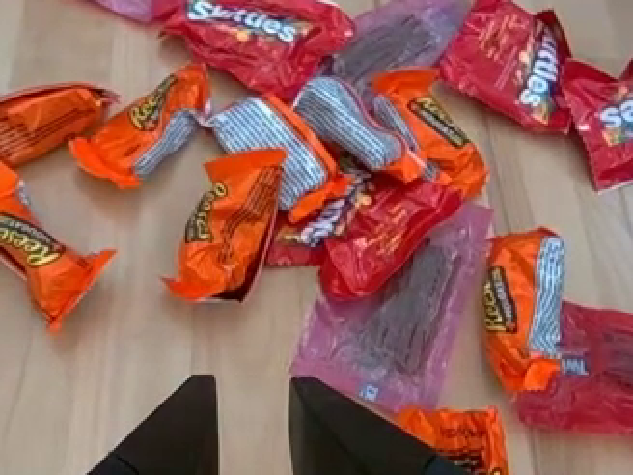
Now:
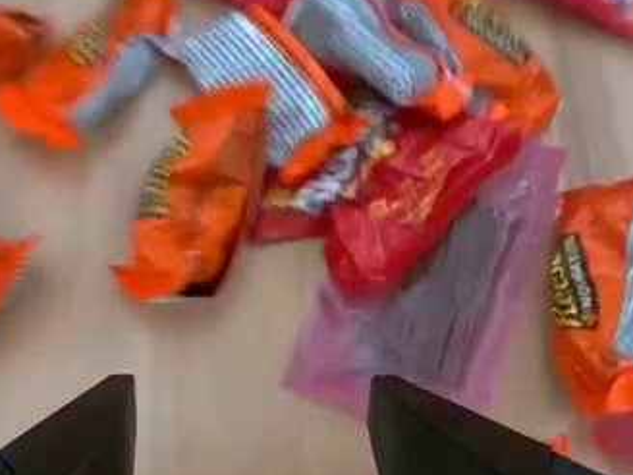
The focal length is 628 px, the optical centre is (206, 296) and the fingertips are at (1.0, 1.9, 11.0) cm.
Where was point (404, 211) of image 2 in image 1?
[378, 246]
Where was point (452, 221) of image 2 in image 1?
[412, 255]
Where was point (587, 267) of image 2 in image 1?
[508, 290]
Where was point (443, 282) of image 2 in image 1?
[407, 299]
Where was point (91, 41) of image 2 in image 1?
[147, 112]
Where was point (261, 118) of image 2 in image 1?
[277, 174]
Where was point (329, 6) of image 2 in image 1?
[323, 98]
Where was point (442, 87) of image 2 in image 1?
[405, 160]
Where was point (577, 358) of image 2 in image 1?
[503, 352]
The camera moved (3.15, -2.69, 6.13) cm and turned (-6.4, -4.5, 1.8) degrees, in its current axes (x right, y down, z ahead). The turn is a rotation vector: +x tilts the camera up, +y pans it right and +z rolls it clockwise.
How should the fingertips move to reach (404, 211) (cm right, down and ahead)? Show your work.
Same point in image 1: (378, 246)
Lens distortion: small
With the camera's turn undone = (378, 246) rotated by (6.4, 4.5, -1.8) degrees = (433, 166)
Shift in y = 166 - 211 = -45 px
Pixels from centre = 166 - 296 = -130 px
Depth = (focal length * move down - pixels from centre * move ahead) / shift = (628 * (-2.69) - (-130) * 6.13) / (-45) = (-1689.32 - (-796.9)) / (-45) = -892.42 / (-45) = 19.8 cm
Right of the camera = (x - centre x) * depth / focal length = (404 - 206) * 19.8 / 628 = 6.2 cm
Down from the camera = (y - centre y) * depth / focal length = (211 - 296) * 19.8 / 628 = -2.7 cm
From the fingertips = (right, down, depth) - fingertips = (6.2, -2.7, 19.8) - (1.0, 1.9, 11.0) = (5.2, -4.6, 8.8) cm
Would the fingertips close on that exact spot? no
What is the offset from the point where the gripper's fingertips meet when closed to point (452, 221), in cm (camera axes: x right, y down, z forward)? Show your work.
Same point in image 1: (412, 255)
Lens distortion: small
With the camera's turn undone = (412, 255) rotated by (6.4, 4.5, -1.8) degrees = (469, 174)
Shift in y = 174 - 221 = -47 px
Pixels from centre = 174 - 296 = -122 px
Depth = (focal length * move down - pixels from centre * move ahead) / shift = (628 * (-2.69) - (-122) * 6.13) / (-47) = (-1689.32 - (-747.86)) / (-47) = -941.46 / (-47) = 20.0 cm
Right of the camera = (x - centre x) * depth / focal length = (452 - 206) * 20.0 / 628 = 7.8 cm
Down from the camera = (y - centre y) * depth / focal length = (221 - 296) * 20.0 / 628 = -2.4 cm
From the fingertips = (right, down, depth) - fingertips = (7.8, -2.4, 20.0) - (1.0, 1.9, 11.0) = (6.8, -4.3, 9.0) cm
Would the fingertips close on that exact spot? no
